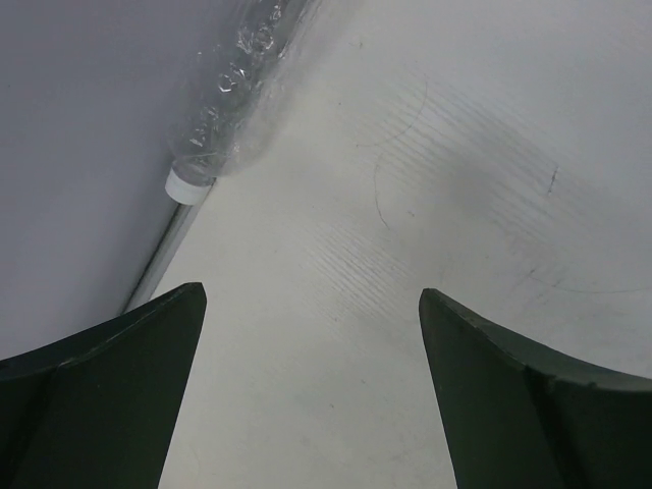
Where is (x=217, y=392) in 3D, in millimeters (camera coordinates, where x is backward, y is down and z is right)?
(-361, 130, -96)

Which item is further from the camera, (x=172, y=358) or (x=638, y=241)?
(x=638, y=241)

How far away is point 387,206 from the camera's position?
27.8 cm

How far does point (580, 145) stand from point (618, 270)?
8.0cm

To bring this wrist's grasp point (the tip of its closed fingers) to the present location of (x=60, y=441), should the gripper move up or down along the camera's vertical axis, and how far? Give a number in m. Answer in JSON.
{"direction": "down", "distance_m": 0.017}

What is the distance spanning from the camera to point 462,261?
0.270 meters

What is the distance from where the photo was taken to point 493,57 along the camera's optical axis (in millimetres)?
240

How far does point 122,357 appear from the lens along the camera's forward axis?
0.090 metres

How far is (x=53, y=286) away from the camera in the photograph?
30.4cm

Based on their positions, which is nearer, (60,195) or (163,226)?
(60,195)

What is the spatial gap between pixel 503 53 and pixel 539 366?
0.222 metres

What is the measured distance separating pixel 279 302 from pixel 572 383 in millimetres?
268

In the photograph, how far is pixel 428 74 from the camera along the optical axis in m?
0.253

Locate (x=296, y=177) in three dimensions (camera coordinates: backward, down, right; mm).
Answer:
(-295, -52, -20)

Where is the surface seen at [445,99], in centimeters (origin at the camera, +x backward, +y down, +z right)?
(-25.3, -9.5, 7.7)

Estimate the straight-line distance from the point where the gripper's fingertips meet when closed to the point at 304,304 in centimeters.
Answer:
16.8

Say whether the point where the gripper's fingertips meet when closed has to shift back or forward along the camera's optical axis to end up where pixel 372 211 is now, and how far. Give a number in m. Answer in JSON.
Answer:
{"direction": "forward", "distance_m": 0.133}

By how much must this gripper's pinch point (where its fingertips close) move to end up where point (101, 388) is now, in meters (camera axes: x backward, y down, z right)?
(0.068, 0.012, -0.041)

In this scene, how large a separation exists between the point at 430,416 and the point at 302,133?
0.229 m

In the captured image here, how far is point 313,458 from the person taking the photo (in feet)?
1.123

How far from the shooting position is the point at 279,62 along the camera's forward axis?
282 mm

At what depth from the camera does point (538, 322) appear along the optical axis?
0.262 metres

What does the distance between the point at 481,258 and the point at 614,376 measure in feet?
0.655

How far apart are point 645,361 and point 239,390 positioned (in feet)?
0.981

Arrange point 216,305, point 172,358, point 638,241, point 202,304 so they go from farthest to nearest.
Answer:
point 216,305
point 638,241
point 202,304
point 172,358

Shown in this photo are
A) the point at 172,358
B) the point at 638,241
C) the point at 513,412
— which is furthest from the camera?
the point at 638,241

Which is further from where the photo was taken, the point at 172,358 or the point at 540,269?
the point at 540,269
